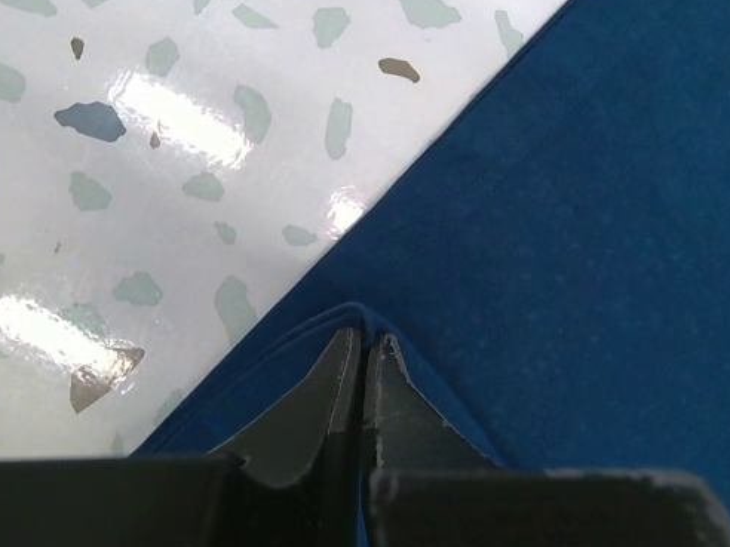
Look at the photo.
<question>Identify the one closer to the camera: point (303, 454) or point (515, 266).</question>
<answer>Point (303, 454)</answer>
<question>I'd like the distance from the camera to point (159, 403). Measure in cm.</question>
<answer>19.1 centimeters</answer>
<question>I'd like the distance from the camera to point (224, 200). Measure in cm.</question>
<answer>18.6 centimeters</answer>
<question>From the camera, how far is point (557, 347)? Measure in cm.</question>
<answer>20.4 centimeters</answer>
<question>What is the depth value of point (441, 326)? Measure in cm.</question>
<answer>19.8 centimeters</answer>
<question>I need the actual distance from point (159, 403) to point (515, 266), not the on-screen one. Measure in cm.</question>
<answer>12.7 centimeters</answer>
